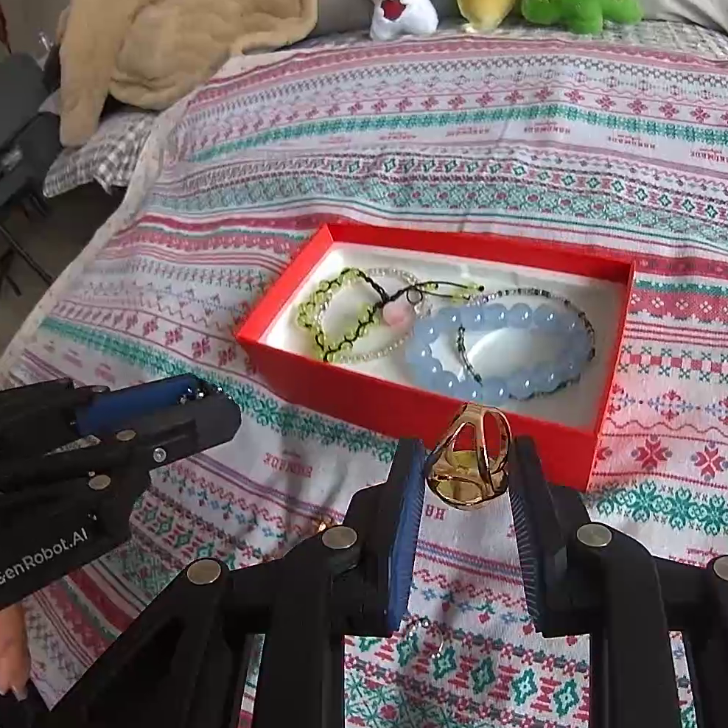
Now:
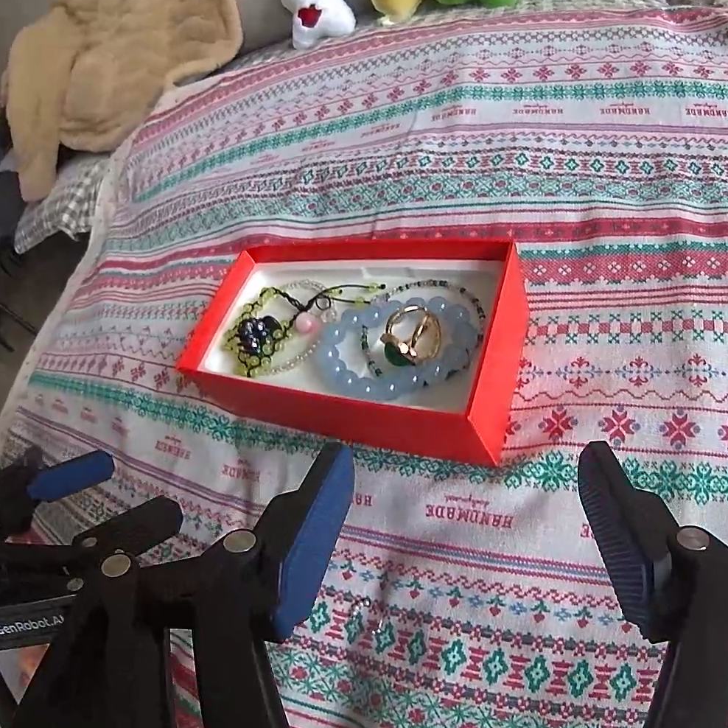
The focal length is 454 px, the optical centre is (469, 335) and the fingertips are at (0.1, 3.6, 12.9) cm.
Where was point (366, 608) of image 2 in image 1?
[424, 629]
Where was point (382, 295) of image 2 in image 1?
[480, 297]
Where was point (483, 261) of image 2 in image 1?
[594, 279]
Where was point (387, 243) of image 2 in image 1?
[487, 245]
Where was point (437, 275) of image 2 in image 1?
[541, 285]
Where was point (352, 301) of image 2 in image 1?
[450, 298]
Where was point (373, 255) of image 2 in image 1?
[472, 254]
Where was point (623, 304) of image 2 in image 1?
[713, 344]
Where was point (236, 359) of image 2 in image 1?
[310, 339]
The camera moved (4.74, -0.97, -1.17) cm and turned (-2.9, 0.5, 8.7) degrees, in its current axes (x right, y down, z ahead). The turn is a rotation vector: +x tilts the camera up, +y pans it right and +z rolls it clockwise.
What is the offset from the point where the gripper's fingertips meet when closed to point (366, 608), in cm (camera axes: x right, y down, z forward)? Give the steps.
Match in image 1: (424, 629)
Lens distortion: too large to triangulate
Depth: about 18.6 cm
Right of the camera: about -5.0 cm
Down from the camera: about 13.1 cm
Offset = (right, down, depth) - fingertips = (-5.0, 13.1, 18.6) - (0.1, 3.6, 12.9) = (-5.1, 9.5, 5.7) cm
Would the fingertips close on that exact spot? no
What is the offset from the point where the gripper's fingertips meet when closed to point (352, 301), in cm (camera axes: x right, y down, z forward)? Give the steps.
Match in image 1: (450, 298)
Lens distortion: small
Corrected for the turn = (450, 298) rotated by (2.9, -0.5, -8.7) degrees = (439, 278)
Disparity in x = 439 - 352 = 87 px
Pixels from centre = 439 - 469 = -30 px
Depth = (focal length * move right - pixels from centre * move ahead) / disparity = (454 * 4.74 - (-30) * (-1.17)) / 87 = (2151.96 - 35.1) / 87 = 2116.86 / 87 = 24.3 cm
Right of the camera: about -6.4 cm
Down from the camera: about -1.9 cm
Offset = (right, down, depth) - fingertips = (-6.4, -1.9, 24.3) - (0.1, 3.6, 12.9) = (-6.5, -5.5, 11.4) cm
Would the fingertips close on that exact spot? no
